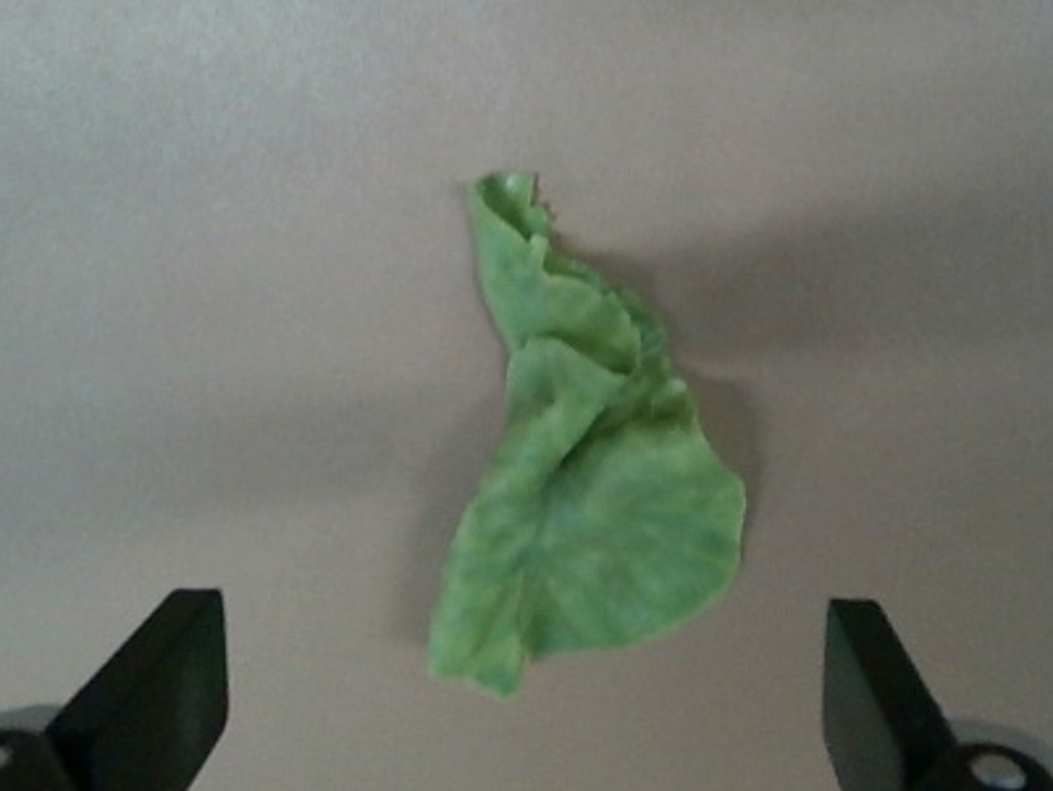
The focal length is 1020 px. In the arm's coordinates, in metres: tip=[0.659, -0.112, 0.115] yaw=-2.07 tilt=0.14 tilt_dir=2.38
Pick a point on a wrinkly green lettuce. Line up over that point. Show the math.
Wrinkly green lettuce: at (597, 534)
Where the gripper would land: (564, 419)
Error right in the picture ≈ 0.007 m
Error up in the picture ≈ -0.038 m
Picture right, in the arm's axes = (cos(yaw), sin(yaw)) = (cos(-2.07), sin(-2.07)) = (-0.479, -0.878)
Picture up, in the arm's axes = (-sin(yaw), cos(yaw)) = (0.878, -0.479)
Move = error right × picture right + error up × picture up = 0.007 × (-0.479, -0.878) + (-0.038) × (0.878, -0.479) = (-0.037, 0.012) m
New position = tip + move = (0.659, -0.112) + (-0.037, 0.012) = (0.622, -0.100) m
Distance to move = √((-0.037)² + 0.012²) = 0.039 m
Lined up before moving (within 0.02 m)? 0.039 ≥ 0.02, so no
